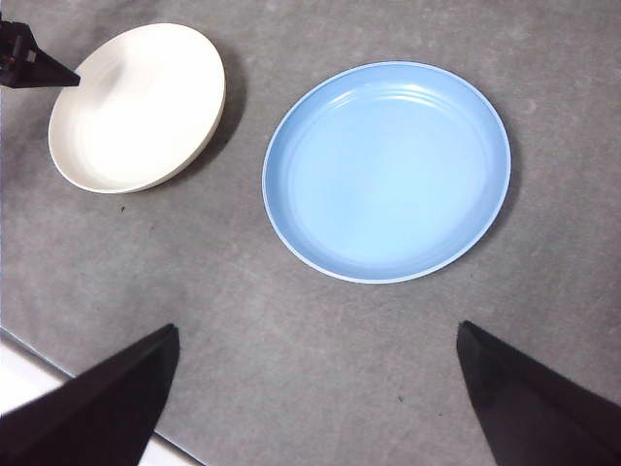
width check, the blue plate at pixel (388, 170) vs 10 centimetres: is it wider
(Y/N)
Y
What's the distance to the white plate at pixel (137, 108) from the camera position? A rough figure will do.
Approx. 47 centimetres
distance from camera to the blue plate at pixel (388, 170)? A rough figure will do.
Approx. 38 centimetres
